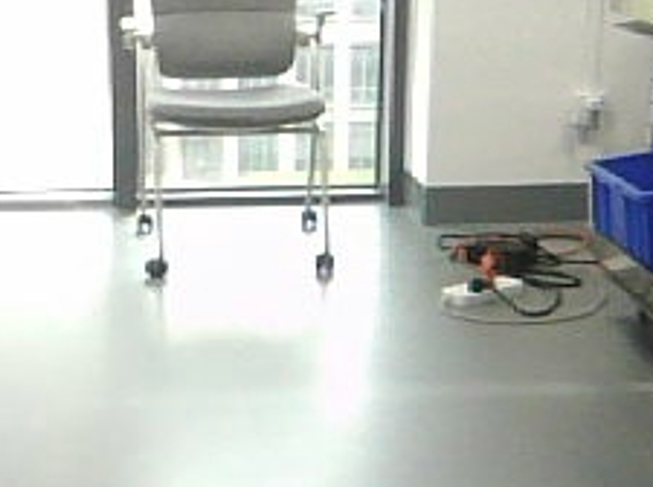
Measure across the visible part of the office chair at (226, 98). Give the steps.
Physical span ≈ 49.0 cm
Endpoints: (146, 102), (320, 94)
Apparent span = √((320 − 146)² + (102 − 94)²) = 174 px
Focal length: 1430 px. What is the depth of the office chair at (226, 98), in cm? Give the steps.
Distance = focal length × physical span ÷ apparent span = 1430 × 49.0 ÷ 174 = 402.7 cm
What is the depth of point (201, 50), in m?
3.939
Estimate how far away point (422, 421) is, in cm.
271.4
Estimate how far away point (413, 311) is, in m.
3.350
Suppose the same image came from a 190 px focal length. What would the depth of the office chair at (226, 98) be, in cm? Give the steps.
Distance = focal length × physical span ÷ apparent span = 190 × 49.0 ÷ 174 = 53.5 cm
